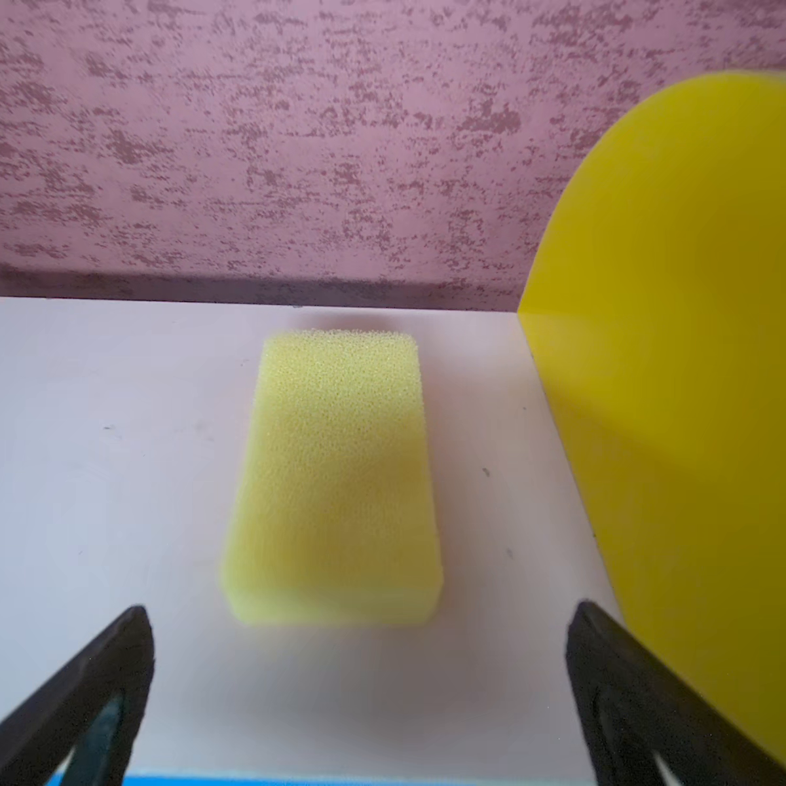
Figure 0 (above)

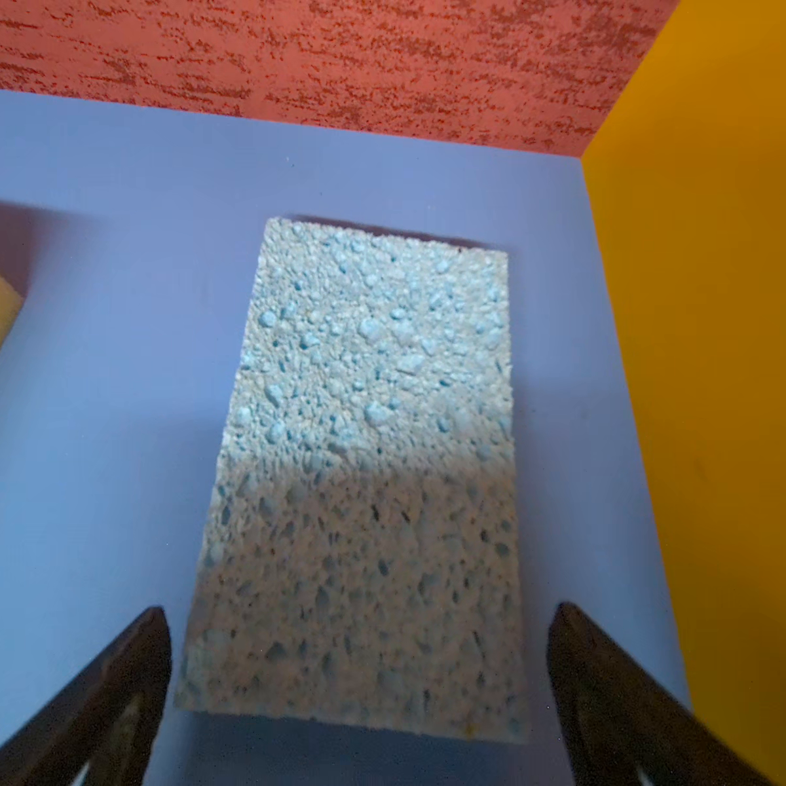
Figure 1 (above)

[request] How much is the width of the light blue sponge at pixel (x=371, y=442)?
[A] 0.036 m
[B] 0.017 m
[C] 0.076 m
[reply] [C] 0.076 m
